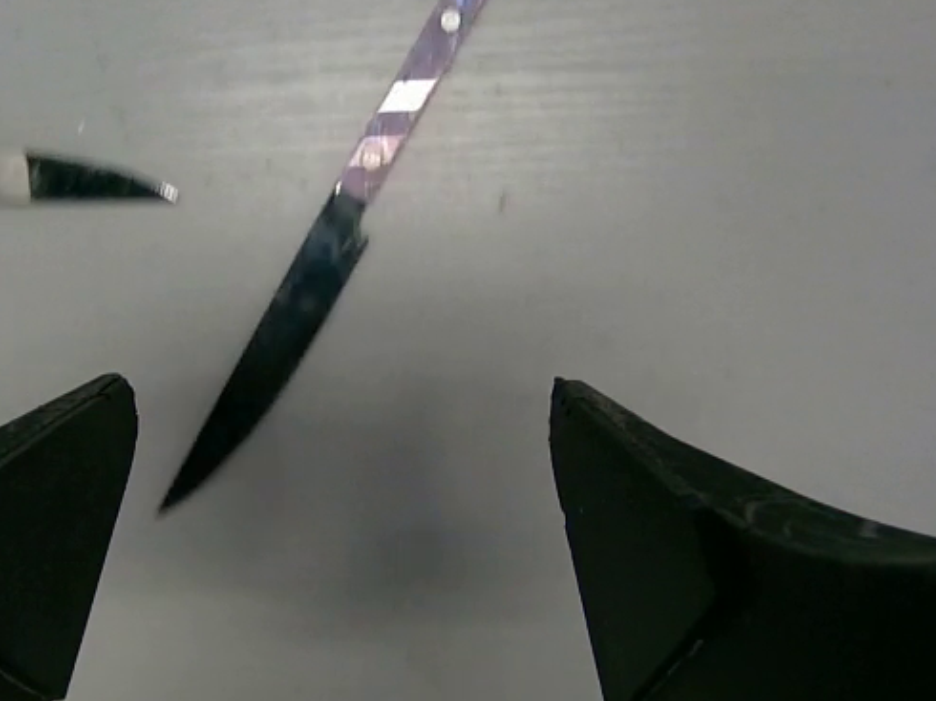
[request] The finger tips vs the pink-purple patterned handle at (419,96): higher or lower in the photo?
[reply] lower
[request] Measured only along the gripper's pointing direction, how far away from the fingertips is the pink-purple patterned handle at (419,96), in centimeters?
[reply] roughly 11.2 cm
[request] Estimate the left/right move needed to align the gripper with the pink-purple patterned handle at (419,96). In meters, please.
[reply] right 0.021 m
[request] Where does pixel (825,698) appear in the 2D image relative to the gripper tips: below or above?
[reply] below
